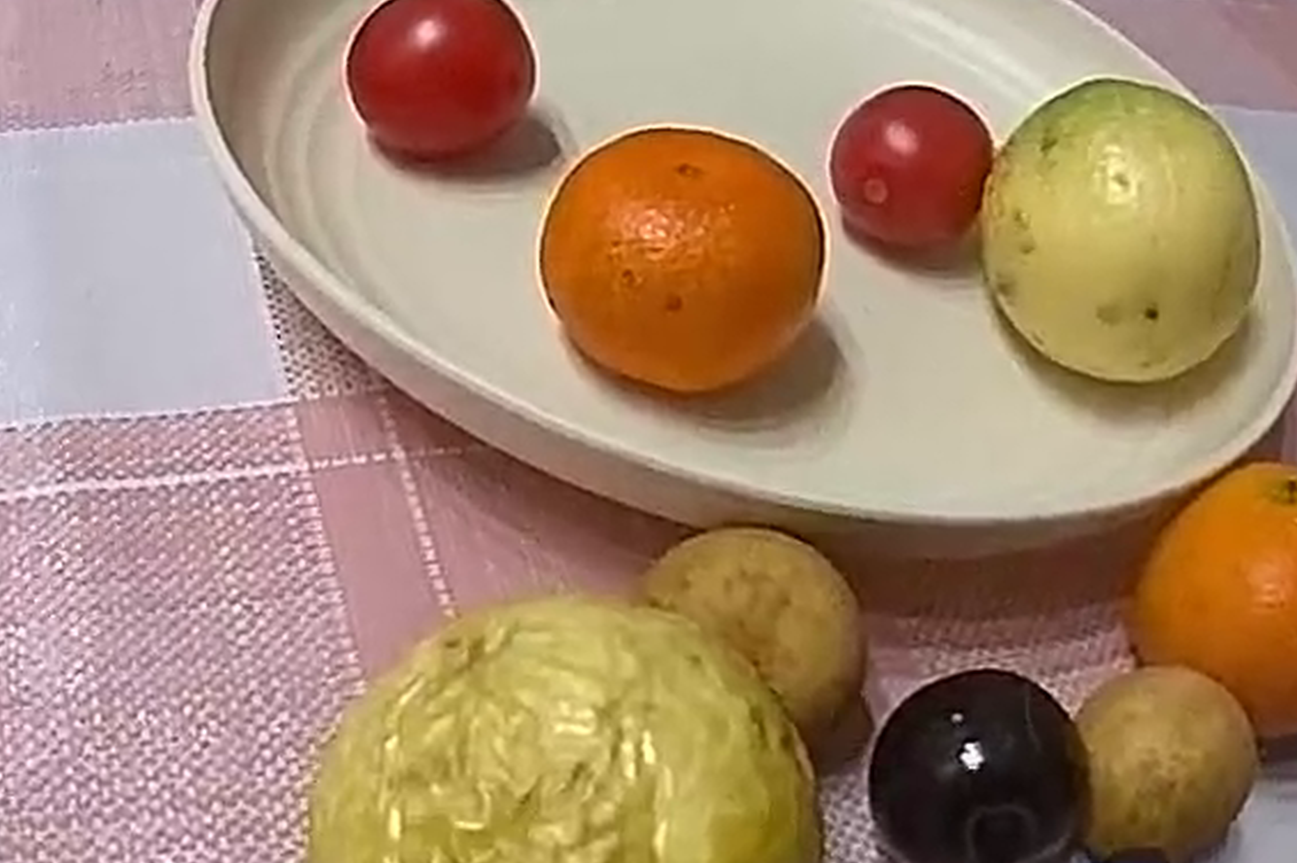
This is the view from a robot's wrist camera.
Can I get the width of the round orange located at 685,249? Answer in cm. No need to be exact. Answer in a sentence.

The round orange located at 685,249 is approximately 4 cm in width.

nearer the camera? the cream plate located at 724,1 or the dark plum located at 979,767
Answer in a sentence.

The cream plate located at 724,1 and the dark plum located at 979,767 differ in depth, and the closer of them is the dark plum.

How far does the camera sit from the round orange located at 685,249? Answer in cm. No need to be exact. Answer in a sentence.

In this image, the depth of the round orange located at 685,249 is roughly 19 cm.

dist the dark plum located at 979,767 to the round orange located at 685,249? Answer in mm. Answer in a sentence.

Taking depth into account, the dark plum located at 979,767 and the round orange located at 685,249 are 79 mm apart.

